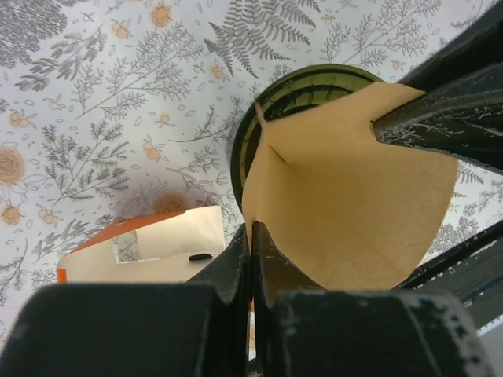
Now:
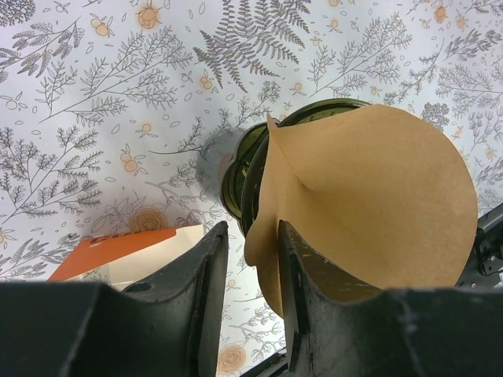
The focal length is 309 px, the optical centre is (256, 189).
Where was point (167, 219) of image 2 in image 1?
[187, 202]
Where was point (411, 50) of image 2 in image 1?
[440, 16]
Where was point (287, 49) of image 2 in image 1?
[297, 30]
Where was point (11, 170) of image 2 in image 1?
[56, 161]
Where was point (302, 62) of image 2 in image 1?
[314, 42]
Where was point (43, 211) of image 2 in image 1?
[83, 196]
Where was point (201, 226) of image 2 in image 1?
[218, 208]
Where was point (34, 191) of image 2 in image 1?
[75, 178]
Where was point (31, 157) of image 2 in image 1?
[71, 149]
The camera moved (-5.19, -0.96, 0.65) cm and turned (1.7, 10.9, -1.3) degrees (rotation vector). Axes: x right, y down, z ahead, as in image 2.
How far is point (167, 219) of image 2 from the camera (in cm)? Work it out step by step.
In image 1: (187, 202)
Lens distortion: small
Without the rotation = (187, 202) rotated by (-1.7, -10.9, 1.3) degrees = (121, 210)
Shift in x = 121 - 167 = -46 px
Pixels from centre = 121 - 256 = -135 px
Depth = (focal length * move right - pixels from centre * move ahead) / shift = (309 * (-5.19) - (-135) * 0.65) / (-46) = (-1603.71 - (-87.75)) / (-46) = -1515.96 / (-46) = 33.0 cm
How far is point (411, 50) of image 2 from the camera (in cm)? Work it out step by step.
In image 1: (440, 16)
Lens distortion: small
Without the rotation = (440, 16) rotated by (-1.7, -10.9, 1.3) degrees = (369, 45)
Shift in x = 369 - 411 = -42 px
Pixels from centre = 369 - 256 = 113 px
Depth = (focal length * move right - pixels from centre * move ahead) / shift = (309 * (-5.19) - 113 * 0.65) / (-42) = (-1603.71 - 73.45) / (-42) = -1677.16 / (-42) = 39.9 cm
